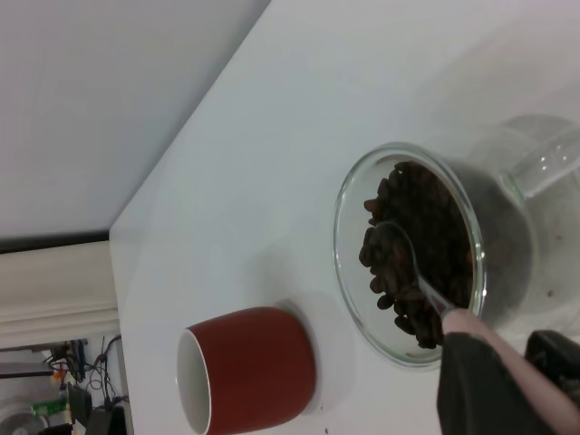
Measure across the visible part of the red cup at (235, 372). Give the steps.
Physical size ≈ 11.1 cm
Endpoints: (177, 384), (312, 357)
Apparent size = √((312 - 177)² + (384 - 357)²) = 138 px
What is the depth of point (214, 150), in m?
0.56
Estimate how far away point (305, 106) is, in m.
0.41
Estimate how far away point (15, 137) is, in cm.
61.4
